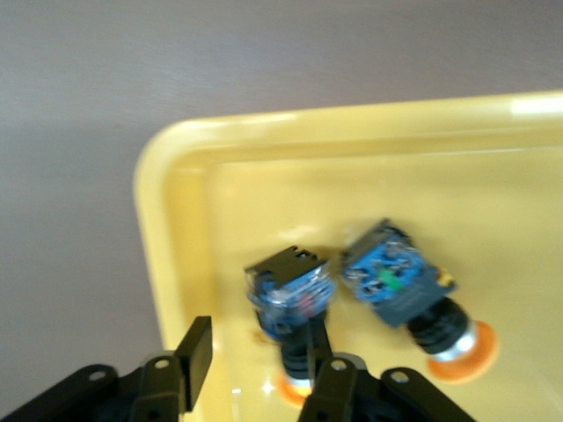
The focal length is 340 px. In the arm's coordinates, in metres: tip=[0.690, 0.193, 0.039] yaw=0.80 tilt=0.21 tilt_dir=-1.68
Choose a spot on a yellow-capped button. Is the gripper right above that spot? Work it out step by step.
Yellow-capped button: at (290, 291)
Where the gripper would land: (264, 328)
Gap right in the image ≈ 0.014 m
Gap up in the image ≈ 0.022 m
Image right, in the arm's axes = (cos(yaw), sin(yaw)) = (cos(0.80), sin(0.80)) = (0.697, 0.717)
Image up, in the arm's axes = (-sin(yaw), cos(yaw)) = (-0.717, 0.697)
Move = gap right * image right + gap up * image up = 0.014 * (0.697, 0.717) + 0.022 * (-0.717, 0.697) = (-0.006, 0.025) m
Target = tip + move = (0.690, 0.193) + (-0.006, 0.025) = (0.684, 0.218) m
Distance to move = sqrt((-0.006)^2 + 0.025^2) = 0.026 m
Lined up (within 0.02 m)? 0.026 >= 0.02, so no
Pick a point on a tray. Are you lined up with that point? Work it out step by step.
Tray: at (396, 185)
Where the gripper would land: (264, 328)
Gap right in the image ≈ 0.065 m
Gap up in the image ≈ 0.068 m
Image right, in the arm's axes = (cos(yaw), sin(yaw)) = (cos(0.80), sin(0.80)) = (0.697, 0.717)
Image up, in the arm's axes = (-sin(yaw), cos(yaw)) = (-0.717, 0.697)
Move = gap right * image right + gap up * image up = 0.065 * (0.697, 0.717) + 0.068 * (-0.717, 0.697) = (-0.003, 0.094) m
Target = tip + move = (0.690, 0.193) + (-0.003, 0.094) = (0.687, 0.287) m
Distance to move = sqrt((-0.003)^2 + 0.094^2) = 0.094 m
Lined up (within 0.02 m)? 0.094 >= 0.02, so no
